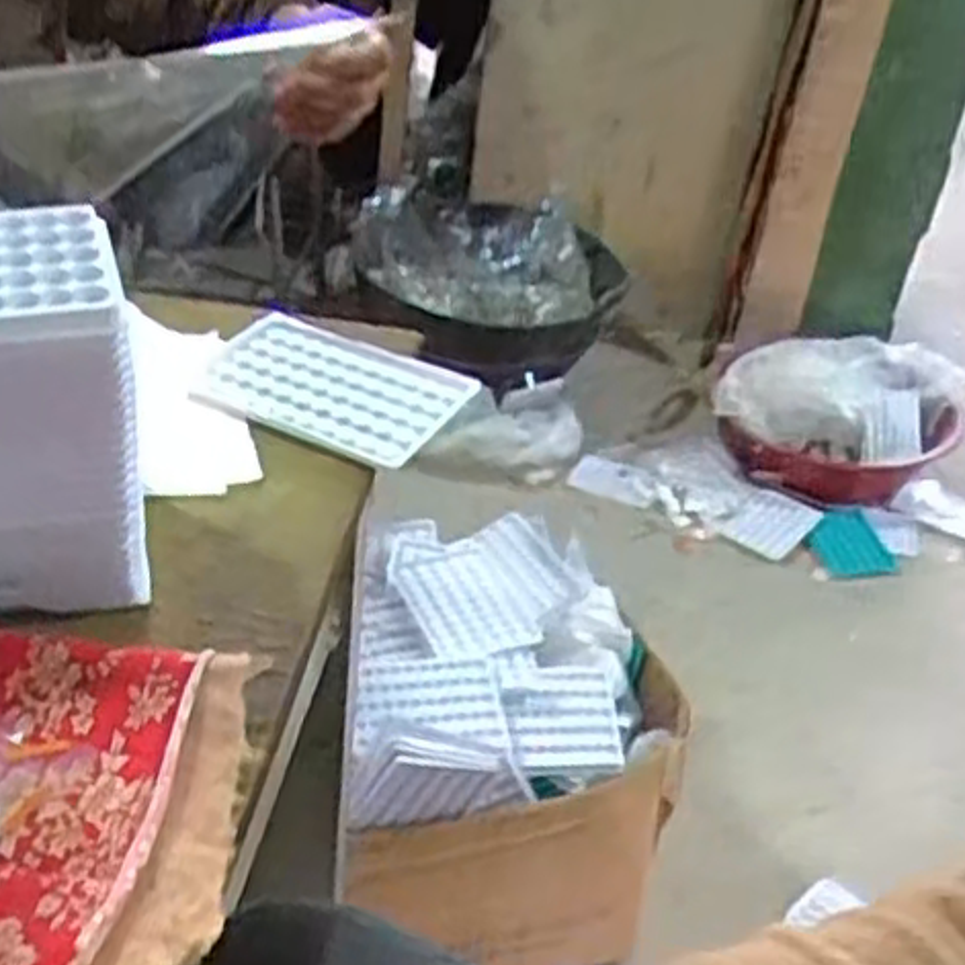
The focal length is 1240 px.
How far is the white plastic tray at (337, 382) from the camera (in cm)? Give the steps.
Edge pixels: (215, 352), (442, 430)
Physical size ≈ 12.2 cm
Size in the image = √((442 - 215)² + (430 - 352)²) = 240 px
Distance = focal length · physical size / size in the image = 1240 · 12.2 / 240 = 63.0 cm
